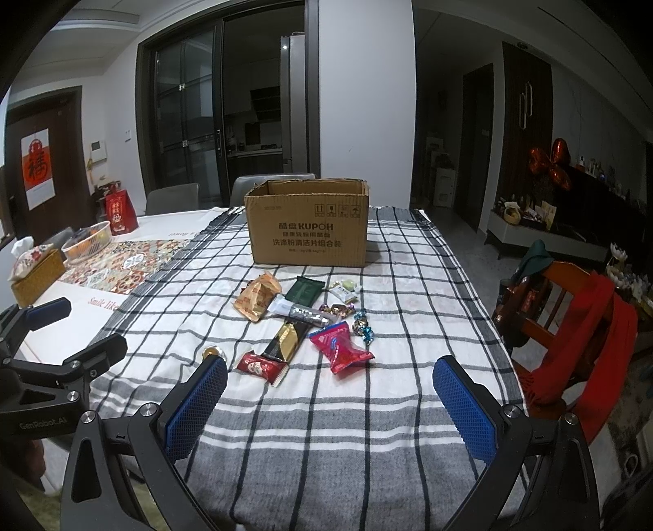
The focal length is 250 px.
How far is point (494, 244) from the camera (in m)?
2.22
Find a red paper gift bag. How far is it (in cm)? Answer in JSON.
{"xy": [121, 214], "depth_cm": 74.7}
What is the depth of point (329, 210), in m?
0.43
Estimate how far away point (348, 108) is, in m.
1.26
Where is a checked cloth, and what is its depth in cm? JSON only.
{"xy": [363, 447], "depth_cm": 21.2}
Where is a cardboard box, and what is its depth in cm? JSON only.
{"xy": [307, 221], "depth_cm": 45.1}
